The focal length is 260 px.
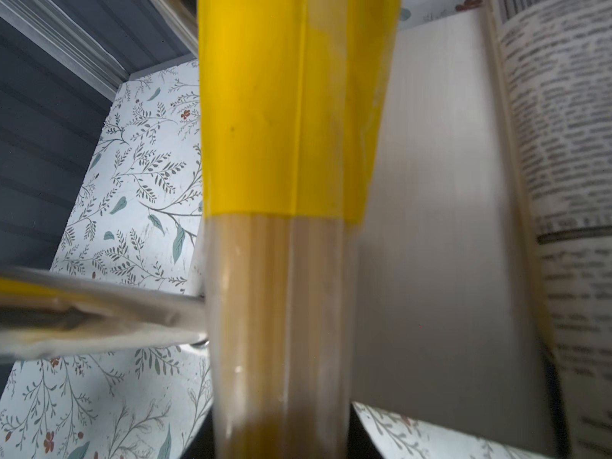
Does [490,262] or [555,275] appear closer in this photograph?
[555,275]

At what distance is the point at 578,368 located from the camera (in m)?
0.088

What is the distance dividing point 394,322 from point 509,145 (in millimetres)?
94

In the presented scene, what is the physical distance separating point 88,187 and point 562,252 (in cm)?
49.2

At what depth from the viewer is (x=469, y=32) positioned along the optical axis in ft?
0.492

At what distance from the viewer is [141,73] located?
1.402 feet

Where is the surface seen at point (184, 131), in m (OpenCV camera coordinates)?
(-0.157, -0.118, 0.315)

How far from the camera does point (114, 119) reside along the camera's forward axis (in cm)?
38.4

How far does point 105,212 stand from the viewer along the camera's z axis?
0.324 meters

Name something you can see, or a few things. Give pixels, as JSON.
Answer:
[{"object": "yellow-ended clear spaghetti packet", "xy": [278, 246]}]

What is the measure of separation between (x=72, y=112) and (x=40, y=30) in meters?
0.110

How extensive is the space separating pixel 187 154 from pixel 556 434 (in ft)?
1.126

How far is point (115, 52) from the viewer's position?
16.33 inches

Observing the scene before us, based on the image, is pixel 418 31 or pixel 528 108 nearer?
pixel 528 108

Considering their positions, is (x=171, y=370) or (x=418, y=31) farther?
(x=171, y=370)

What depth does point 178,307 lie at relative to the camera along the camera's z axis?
0.409 feet

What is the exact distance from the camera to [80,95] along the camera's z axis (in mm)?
412

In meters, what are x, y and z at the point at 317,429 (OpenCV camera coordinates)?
(0.002, 0.038, 0.053)
